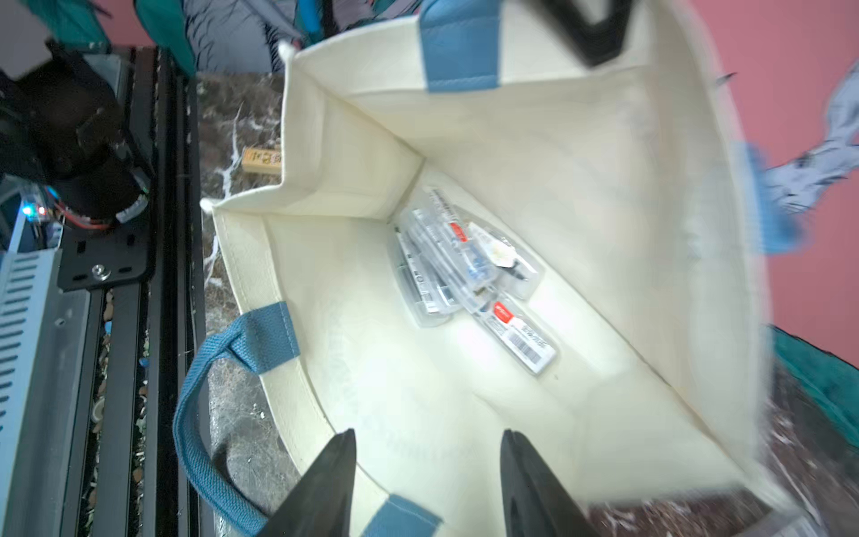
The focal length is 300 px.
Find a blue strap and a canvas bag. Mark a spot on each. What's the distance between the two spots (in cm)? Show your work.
Blue strap: at (461, 25), depth ≈ 12.8 cm
Canvas bag: at (586, 157), depth ≈ 19.1 cm
Difference in the image plane ≈ 9.2 cm
Depth difference = 19.1 - 12.8 = 6.3 cm
Total distance = √(difference in the image plane² + depth difference²) = √(9.2² + 6.3²) = 11.2 cm
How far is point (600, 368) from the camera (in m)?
0.28
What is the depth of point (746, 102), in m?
0.42
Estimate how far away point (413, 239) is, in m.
0.35
